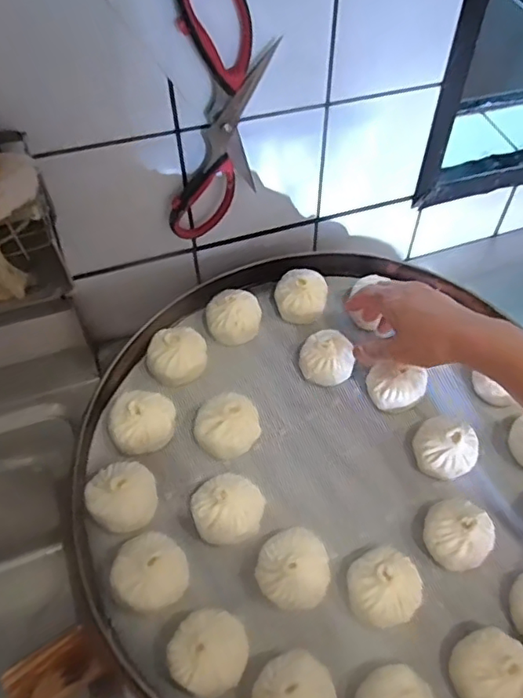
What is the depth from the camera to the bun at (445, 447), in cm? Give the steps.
Edges: (411, 447), (479, 447)
Physical size across the line of sight ≈ 6.4 cm
Size in the image = 479 - 411 = 68 px
Focal length ≈ 570 px
Distance = focal length * physical size / size in the image = 570 * 6.4 / 68 = 53.6 cm
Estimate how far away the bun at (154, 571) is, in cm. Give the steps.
Edges: (149, 531), (149, 611)
Physical size across the line of sight ≈ 6.6 cm
Size in the image = 611 - 531 = 80 px
Distance = focal length * physical size / size in the image = 570 * 6.6 / 80 = 47.0 cm
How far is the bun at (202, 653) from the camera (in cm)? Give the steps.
Edges: (207, 608), (207, 697)
Physical size across the line of sight ≈ 6.9 cm
Size in the image = 697 - 608 = 89 px
Distance = focal length * physical size / size in the image = 570 * 6.9 / 89 = 44.2 cm
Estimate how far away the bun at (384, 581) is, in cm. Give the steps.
Edges: (384, 544), (384, 628)
Physical size across the line of sight ≈ 7.0 cm
Size in the image = 628 - 544 = 84 px
Distance = focal length * physical size / size in the image = 570 * 7.0 / 84 = 47.5 cm
